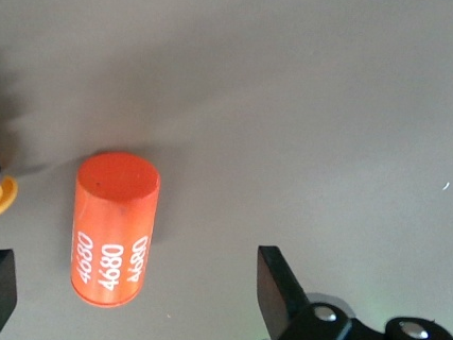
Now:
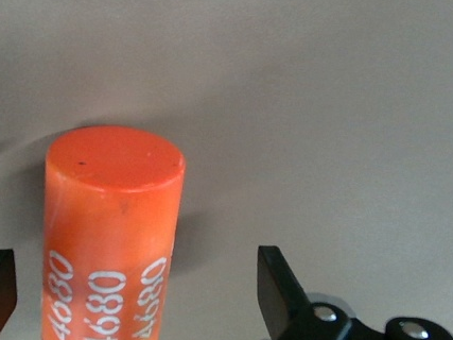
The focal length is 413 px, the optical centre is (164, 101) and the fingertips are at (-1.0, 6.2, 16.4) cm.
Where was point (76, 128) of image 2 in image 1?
[96, 153]
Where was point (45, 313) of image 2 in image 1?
[74, 266]
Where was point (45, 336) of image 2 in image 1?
[73, 279]
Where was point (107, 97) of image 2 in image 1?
[114, 135]
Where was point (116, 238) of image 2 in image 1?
[117, 227]
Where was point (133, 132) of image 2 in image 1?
[129, 159]
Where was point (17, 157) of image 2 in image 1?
[57, 171]
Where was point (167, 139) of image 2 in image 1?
[151, 163]
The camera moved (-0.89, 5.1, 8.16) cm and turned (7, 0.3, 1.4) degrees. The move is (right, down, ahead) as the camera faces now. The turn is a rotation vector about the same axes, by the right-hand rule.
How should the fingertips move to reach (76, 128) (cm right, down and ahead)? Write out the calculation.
In image 1: (96, 153)
Lens distortion: small
Corrected for the turn = (96, 153) rotated by (-7, -0.3, -1.4) degrees = (94, 207)
Disparity in y = 207 - 128 = 79 px
Pixels from centre = 207 - 101 = 106 px
Depth = (focal length * move down - pixels from centre * move ahead) / disparity = (413 * 5.1 - 106 * 8.16) / 79 = (2106.3 - 864.96) / 79 = 1241.34 / 79 = 15.7 cm
Right of the camera = (x - centre x) * depth / focal length = (76 - 164) * 15.7 / 413 = -3.3 cm
Down from the camera = (y - centre y) * depth / focal length = (128 - 101) * 15.7 / 413 = 1.0 cm
From the fingertips = (right, down, depth) - fingertips = (-3.3, 1.0, 15.7) - (-1.0, 6.2, 16.4) = (-2.3, -5.2, -0.7) cm
Is that point where the fingertips would close? no
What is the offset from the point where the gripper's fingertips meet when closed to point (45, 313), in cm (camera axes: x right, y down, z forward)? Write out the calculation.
In image 1: (74, 266)
Lens distortion: small
Corrected for the turn = (74, 266) rotated by (-7, -0.3, -1.4) degrees = (71, 330)
Disparity in x = 71 - 45 = 26 px
Pixels from centre = 71 - 164 = -93 px
Depth = (focal length * move right - pixels from centre * move ahead) / disparity = (413 * (-0.89) - (-93) * 8.16) / 26 = (-367.57 - (-758.88)) / 26 = 391.31 / 26 = 15.1 cm
Right of the camera = (x - centre x) * depth / focal length = (45 - 164) * 15.1 / 413 = -4.4 cm
Down from the camera = (y - centre y) * depth / focal length = (313 - 101) * 15.1 / 413 = 7.8 cm
From the fingertips = (right, down, depth) - fingertips = (-4.4, 7.8, 15.1) - (-1.0, 6.2, 16.4) = (-3.4, 1.6, -1.3) cm
Is that point where the fingertips would close? maybe
